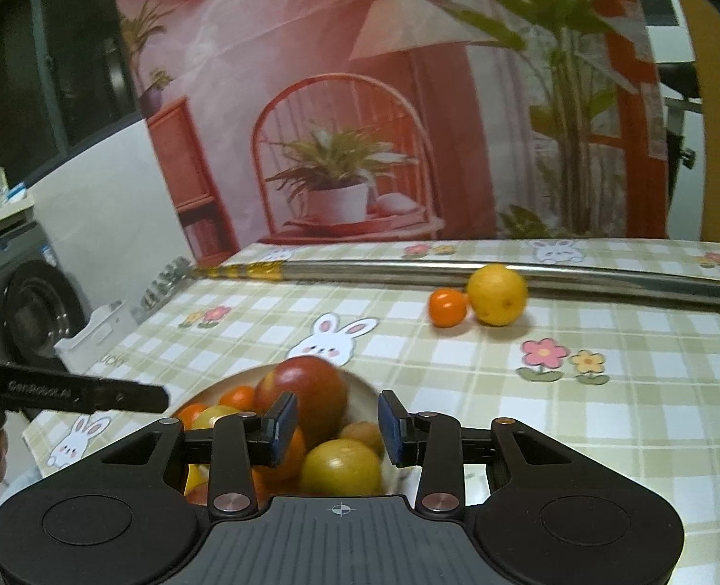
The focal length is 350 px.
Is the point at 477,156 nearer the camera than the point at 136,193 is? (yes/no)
yes
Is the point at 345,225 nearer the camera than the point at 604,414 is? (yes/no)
no
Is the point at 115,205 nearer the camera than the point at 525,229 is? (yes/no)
no
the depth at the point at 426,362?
I'd estimate 32.9 centimetres.
